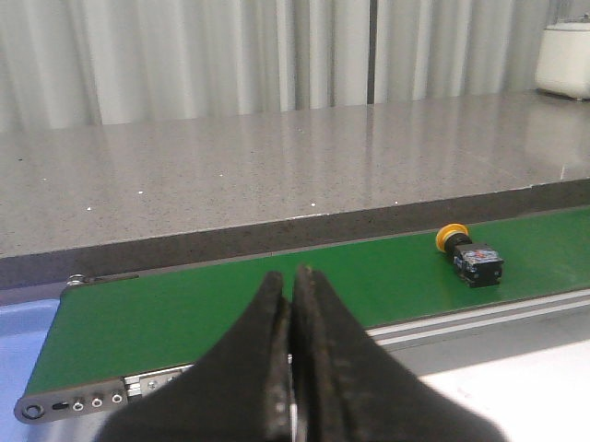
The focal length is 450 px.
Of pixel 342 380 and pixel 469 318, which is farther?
pixel 469 318

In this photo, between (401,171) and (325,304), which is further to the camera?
(401,171)

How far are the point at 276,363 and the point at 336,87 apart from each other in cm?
121.5

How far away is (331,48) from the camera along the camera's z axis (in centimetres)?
119.4

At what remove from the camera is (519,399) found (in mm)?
414

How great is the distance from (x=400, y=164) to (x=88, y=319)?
0.513 m

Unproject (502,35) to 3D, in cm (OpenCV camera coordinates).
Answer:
(58.2, -46.5, 128.2)

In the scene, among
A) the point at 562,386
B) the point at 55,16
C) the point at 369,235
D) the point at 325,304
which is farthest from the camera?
the point at 55,16

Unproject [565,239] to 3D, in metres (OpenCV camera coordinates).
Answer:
(0.314, 0.046, 0.532)

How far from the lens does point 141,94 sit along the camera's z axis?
110.3 centimetres

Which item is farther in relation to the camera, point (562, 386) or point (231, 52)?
point (231, 52)

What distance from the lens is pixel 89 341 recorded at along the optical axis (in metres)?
0.409

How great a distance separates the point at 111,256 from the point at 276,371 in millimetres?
507

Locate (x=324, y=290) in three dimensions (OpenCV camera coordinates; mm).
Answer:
(7, 21, 104)

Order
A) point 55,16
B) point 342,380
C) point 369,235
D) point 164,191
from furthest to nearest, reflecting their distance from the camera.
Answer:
1. point 55,16
2. point 164,191
3. point 369,235
4. point 342,380

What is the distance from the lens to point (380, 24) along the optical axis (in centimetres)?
118.4

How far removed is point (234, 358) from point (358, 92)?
47.79 inches

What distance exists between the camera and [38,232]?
55.8 cm

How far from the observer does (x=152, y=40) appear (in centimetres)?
107.1

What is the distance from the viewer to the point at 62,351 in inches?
15.66

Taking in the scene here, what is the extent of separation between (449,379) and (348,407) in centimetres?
42.8

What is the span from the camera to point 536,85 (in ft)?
4.232

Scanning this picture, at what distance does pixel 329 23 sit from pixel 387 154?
527 mm
